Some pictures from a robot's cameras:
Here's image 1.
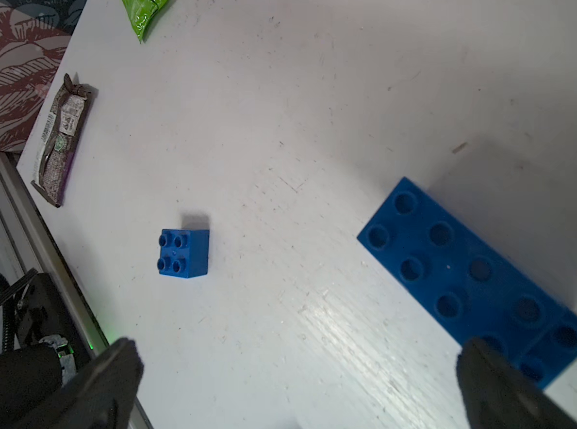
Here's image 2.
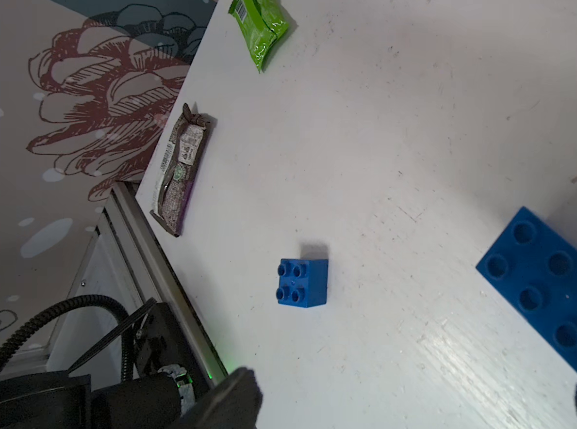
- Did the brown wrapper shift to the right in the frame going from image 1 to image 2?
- Yes
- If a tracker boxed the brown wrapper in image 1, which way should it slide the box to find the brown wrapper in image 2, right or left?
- Right
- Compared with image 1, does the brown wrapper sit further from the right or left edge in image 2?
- Left
